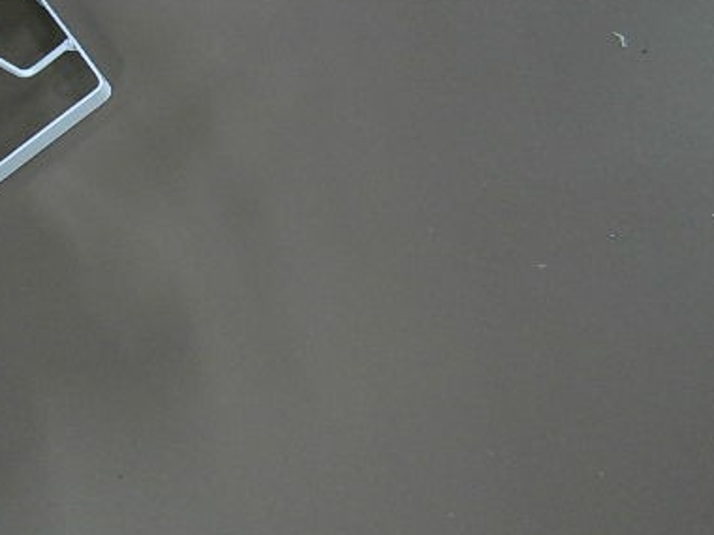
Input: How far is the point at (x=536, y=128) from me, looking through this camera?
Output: 0.382 meters
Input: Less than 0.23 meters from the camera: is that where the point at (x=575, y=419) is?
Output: No
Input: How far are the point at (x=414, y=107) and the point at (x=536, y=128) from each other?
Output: 0.053 meters
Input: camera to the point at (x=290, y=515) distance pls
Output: 0.366 meters
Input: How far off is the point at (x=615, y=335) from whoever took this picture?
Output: 0.373 meters
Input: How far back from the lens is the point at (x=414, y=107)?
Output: 0.383 meters
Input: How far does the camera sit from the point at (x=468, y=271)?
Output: 0.376 meters
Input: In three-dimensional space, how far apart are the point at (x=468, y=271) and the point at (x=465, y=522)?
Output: 0.103 meters
